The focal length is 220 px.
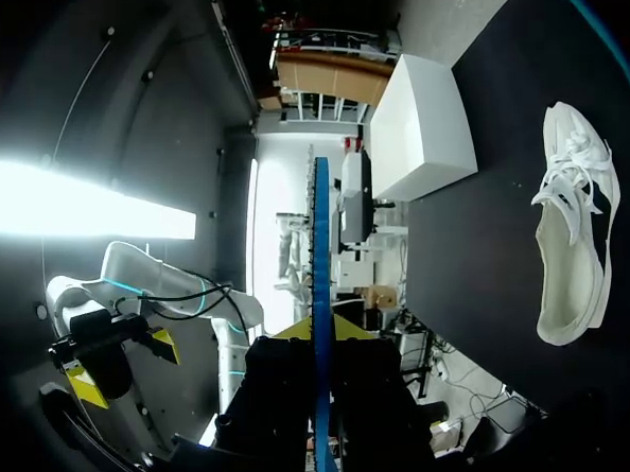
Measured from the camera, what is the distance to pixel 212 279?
434.9cm

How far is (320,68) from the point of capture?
8.323ft

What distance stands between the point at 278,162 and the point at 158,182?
2716 millimetres

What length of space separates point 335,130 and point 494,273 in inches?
194.27

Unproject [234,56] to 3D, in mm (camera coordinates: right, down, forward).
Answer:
(-1440, -3111, 2795)

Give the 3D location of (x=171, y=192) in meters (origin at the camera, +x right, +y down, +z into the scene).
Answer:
(-2.206, -0.662, 2.888)

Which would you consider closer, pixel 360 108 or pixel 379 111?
pixel 379 111

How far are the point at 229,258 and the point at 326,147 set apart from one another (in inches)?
125.48

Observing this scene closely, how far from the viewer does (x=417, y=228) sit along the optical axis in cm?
68.3

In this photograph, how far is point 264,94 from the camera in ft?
12.987

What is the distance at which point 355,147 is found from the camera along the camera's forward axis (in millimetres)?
4650

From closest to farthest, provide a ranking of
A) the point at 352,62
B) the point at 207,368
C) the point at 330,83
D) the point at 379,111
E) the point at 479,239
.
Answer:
the point at 479,239, the point at 379,111, the point at 352,62, the point at 330,83, the point at 207,368

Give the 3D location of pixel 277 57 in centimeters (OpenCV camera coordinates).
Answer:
(-56.7, -251.7, 240.8)

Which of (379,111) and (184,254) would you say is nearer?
(379,111)

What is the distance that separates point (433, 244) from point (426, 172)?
9.83 inches

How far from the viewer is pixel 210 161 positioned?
3991 mm

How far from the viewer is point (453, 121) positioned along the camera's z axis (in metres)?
0.364

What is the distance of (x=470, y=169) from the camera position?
364 millimetres

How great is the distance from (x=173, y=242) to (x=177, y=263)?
360 millimetres

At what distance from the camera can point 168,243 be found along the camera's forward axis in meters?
2.873

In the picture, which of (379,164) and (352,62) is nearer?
(379,164)

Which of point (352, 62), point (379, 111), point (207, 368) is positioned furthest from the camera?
point (207, 368)

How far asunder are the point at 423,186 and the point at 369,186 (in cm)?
110.2
